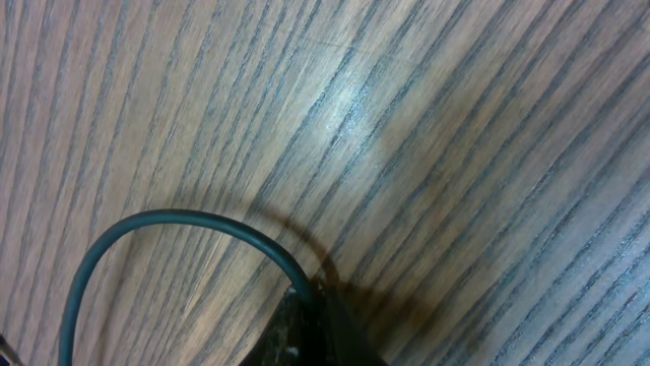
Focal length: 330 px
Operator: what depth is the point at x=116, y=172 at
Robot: about 11.4 cm
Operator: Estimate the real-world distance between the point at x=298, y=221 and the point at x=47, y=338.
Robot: about 12.5 cm
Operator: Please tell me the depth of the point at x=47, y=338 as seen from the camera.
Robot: about 13.5 cm
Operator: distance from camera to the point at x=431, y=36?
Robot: about 8.1 cm
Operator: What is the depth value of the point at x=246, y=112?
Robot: about 9.7 cm
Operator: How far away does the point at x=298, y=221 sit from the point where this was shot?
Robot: about 9.7 cm
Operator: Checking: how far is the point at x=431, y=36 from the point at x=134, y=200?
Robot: about 10.6 cm
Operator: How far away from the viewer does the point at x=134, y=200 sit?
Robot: about 11.3 cm
